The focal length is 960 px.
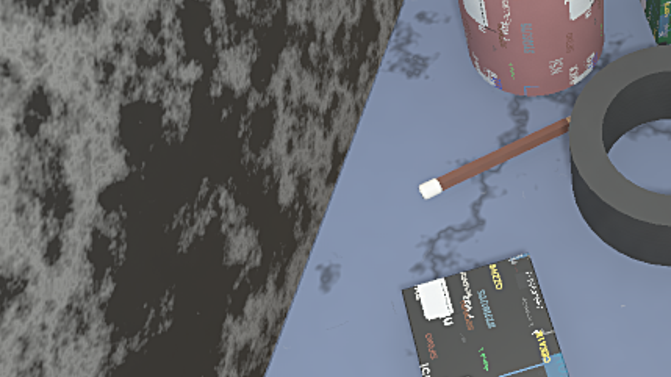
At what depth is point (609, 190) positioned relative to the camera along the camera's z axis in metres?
0.471

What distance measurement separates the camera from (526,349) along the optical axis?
465 mm

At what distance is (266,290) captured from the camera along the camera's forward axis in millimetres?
1058

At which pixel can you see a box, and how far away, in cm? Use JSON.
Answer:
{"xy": [488, 352], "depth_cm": 46.9}

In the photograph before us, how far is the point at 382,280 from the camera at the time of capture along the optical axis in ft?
1.746

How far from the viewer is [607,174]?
0.476 m

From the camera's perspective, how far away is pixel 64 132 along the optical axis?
2.305ft

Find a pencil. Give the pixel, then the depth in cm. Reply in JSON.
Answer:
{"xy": [493, 158], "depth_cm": 54.2}
